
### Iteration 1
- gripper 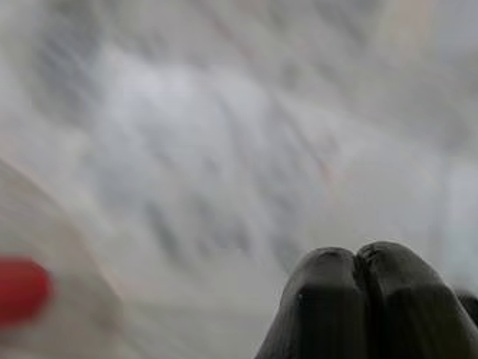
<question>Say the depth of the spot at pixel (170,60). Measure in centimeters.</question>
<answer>77</answer>
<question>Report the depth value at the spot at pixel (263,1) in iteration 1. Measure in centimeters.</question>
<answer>74</answer>

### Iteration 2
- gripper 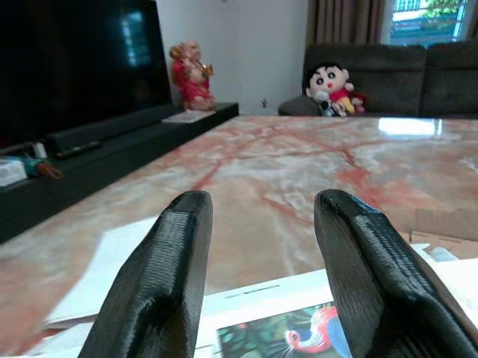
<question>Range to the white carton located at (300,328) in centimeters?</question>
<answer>18</answer>
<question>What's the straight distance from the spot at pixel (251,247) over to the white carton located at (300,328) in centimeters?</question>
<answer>14</answer>
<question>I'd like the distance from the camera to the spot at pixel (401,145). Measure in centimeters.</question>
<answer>59</answer>

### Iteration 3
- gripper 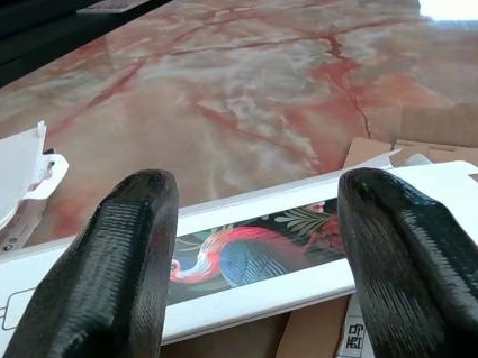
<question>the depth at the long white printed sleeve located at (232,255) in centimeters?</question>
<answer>19</answer>

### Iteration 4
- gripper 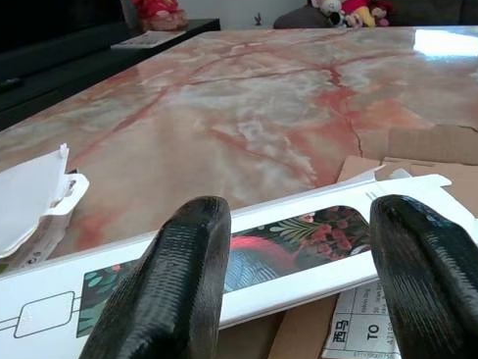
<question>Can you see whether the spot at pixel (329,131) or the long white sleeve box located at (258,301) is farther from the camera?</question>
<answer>spot at pixel (329,131)</answer>
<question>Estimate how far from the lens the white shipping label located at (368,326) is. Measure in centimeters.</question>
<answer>18</answer>
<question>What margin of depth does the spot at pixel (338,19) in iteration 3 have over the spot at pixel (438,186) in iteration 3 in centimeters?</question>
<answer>43</answer>
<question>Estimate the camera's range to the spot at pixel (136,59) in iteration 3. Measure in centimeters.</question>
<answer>56</answer>

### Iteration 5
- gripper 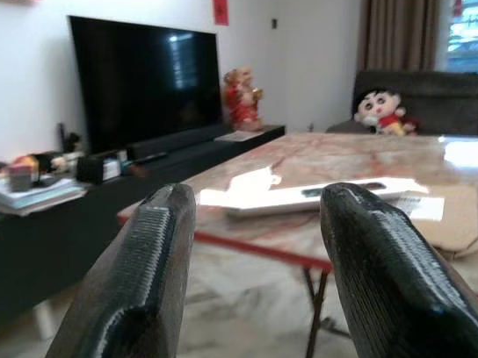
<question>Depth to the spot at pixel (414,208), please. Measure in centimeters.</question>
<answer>53</answer>
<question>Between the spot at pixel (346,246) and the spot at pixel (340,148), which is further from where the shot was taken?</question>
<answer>spot at pixel (340,148)</answer>
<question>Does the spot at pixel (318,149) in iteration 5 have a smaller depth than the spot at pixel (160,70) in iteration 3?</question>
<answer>no</answer>

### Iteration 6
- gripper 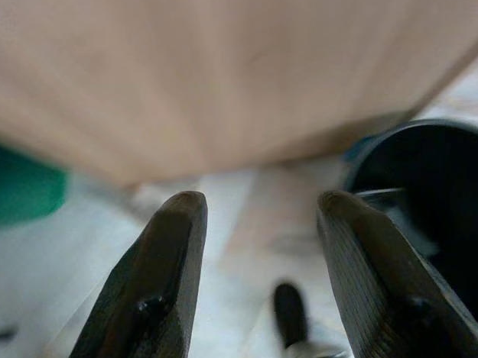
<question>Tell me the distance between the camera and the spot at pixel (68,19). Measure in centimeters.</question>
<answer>21</answer>
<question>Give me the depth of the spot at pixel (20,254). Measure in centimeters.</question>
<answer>81</answer>
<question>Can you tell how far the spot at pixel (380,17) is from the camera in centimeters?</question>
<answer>26</answer>
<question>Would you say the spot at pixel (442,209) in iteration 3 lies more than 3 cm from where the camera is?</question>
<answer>yes</answer>
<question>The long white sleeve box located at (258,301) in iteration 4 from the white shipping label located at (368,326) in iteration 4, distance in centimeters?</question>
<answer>6</answer>
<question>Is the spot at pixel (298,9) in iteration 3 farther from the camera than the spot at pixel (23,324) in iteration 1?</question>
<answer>no</answer>
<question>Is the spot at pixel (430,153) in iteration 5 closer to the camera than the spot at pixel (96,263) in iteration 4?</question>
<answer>no</answer>
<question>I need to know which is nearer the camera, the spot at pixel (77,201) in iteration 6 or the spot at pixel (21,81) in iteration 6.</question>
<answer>spot at pixel (21,81) in iteration 6</answer>
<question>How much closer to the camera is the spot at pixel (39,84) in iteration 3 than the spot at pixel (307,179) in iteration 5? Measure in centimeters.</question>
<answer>23</answer>
